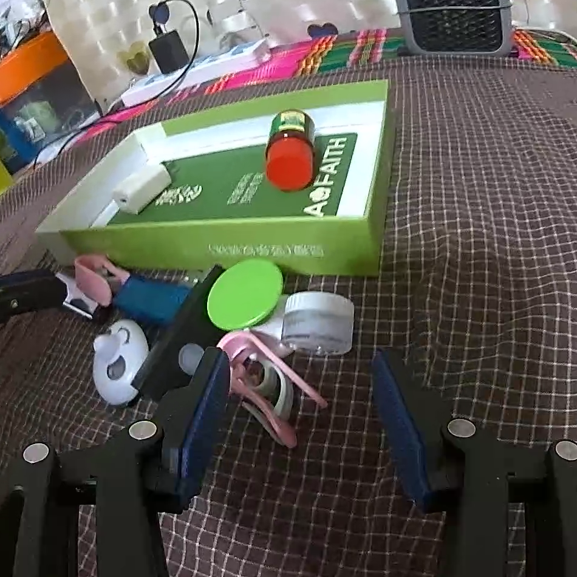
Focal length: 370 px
<question>For someone behind the camera facing the same way, is the grey fan heater on their left-hand side?
A) no
B) yes</question>
<answer>A)</answer>
<question>Which side should I shove the grey fan heater from, right or left, so it slides out of the frame across the closer side edge?
A) left
B) right</question>
<answer>A)</answer>
